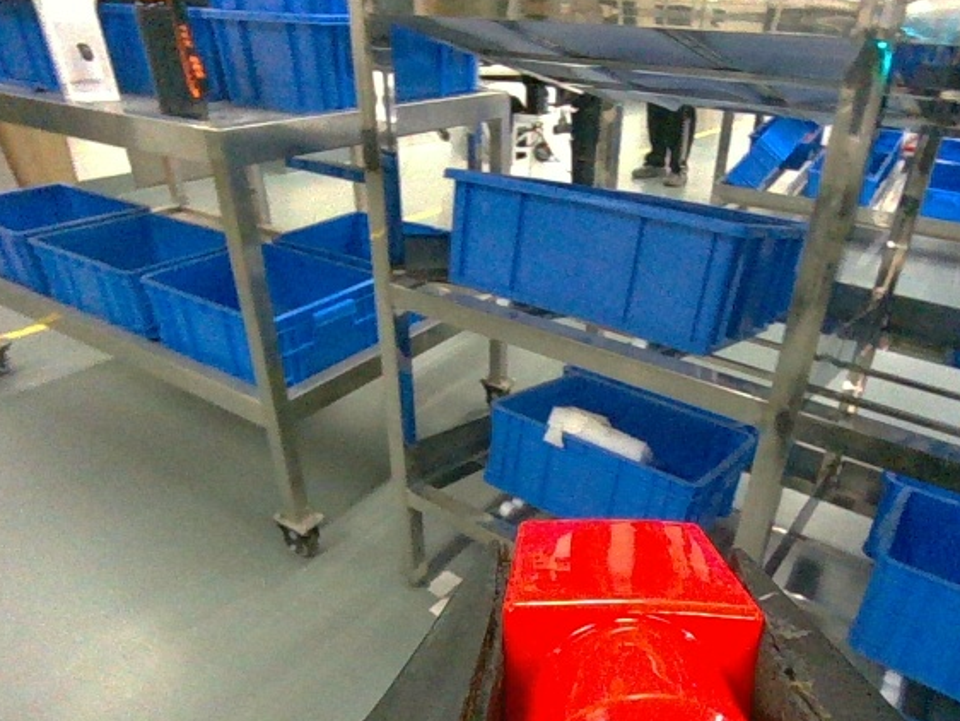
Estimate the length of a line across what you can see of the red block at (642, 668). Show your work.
Real size ~ 2.8 cm
Edge pixels: (504, 668), (754, 668)
Size in pixels = 754 - 504 = 250 px
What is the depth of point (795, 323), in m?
0.762
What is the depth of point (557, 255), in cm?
98.2
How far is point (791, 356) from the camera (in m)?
0.778
